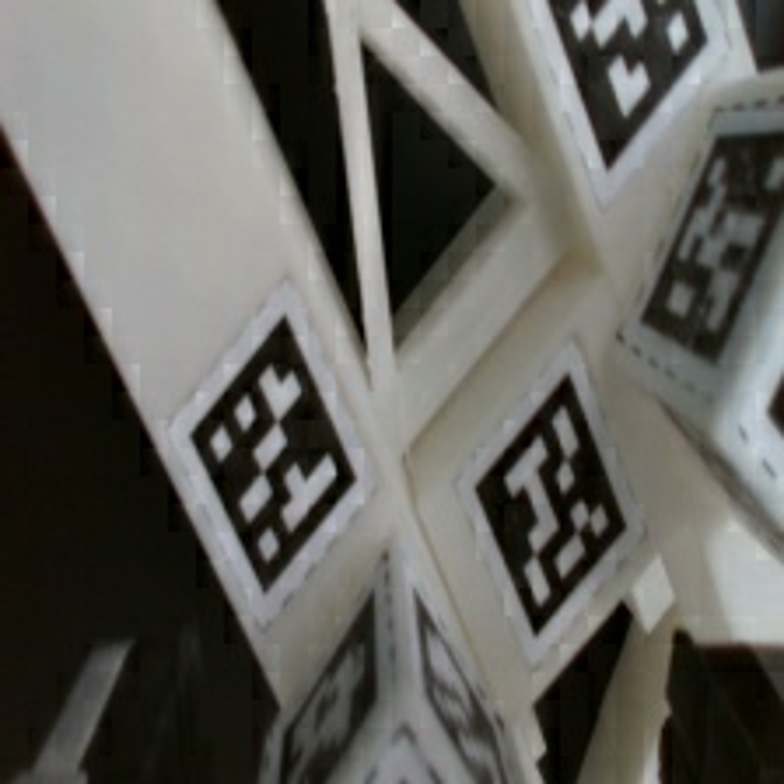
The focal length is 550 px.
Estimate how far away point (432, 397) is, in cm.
10.5
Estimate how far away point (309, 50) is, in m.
0.18
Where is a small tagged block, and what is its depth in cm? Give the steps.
Pixel: (547, 495)
Opposite edges: (477, 532), (625, 479)
Size in the image = √((625 - 477)² + (532 - 479)²) = 157 px
True size ≈ 2.7 cm
Depth = focal length · true size / size in the image = 550 · 2.7 / 157 = 9.5 cm
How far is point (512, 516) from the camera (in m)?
0.10
